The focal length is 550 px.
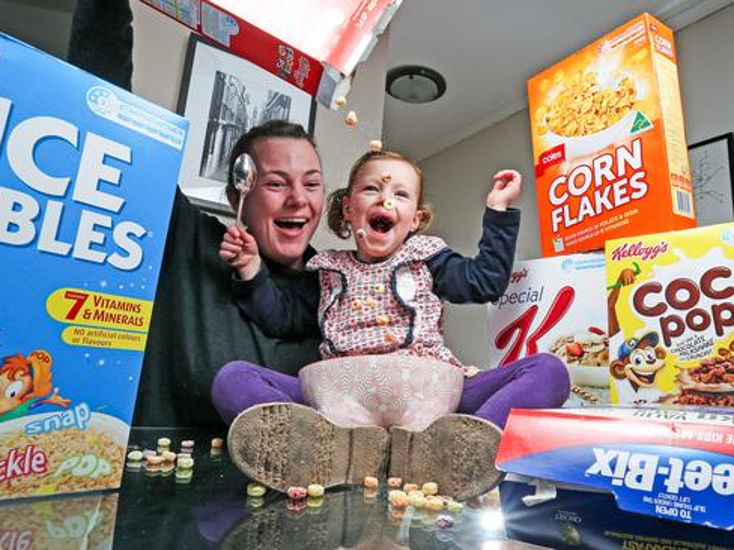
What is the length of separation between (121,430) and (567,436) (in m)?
0.42

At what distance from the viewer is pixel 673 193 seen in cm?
102

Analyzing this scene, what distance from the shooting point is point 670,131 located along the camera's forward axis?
1.04 metres

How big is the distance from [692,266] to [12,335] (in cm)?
96

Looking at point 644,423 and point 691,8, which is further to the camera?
point 691,8

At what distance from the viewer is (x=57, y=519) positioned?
17.3 inches

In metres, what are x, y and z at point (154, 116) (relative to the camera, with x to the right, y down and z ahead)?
(-0.22, -0.16, 0.55)

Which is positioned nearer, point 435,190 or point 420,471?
point 420,471

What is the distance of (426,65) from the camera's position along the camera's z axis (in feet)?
6.98

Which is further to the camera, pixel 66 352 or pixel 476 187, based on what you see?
pixel 476 187

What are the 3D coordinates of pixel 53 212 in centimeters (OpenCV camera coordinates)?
(-28, -6, 47)

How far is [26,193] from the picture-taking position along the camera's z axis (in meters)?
0.46

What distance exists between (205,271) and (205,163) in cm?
33

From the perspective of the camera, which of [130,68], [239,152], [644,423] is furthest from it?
[239,152]

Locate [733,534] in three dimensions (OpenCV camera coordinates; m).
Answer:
(0.29, 0.21, 0.46)

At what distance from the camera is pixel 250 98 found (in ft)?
4.45

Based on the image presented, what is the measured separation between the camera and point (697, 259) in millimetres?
927

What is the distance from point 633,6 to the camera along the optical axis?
5.96 feet

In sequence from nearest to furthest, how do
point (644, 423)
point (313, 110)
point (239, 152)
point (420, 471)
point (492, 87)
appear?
1. point (644, 423)
2. point (420, 471)
3. point (239, 152)
4. point (313, 110)
5. point (492, 87)

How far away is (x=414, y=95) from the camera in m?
2.30

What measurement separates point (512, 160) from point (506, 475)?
196cm

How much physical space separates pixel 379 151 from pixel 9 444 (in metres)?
0.96

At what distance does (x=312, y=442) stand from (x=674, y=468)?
37cm
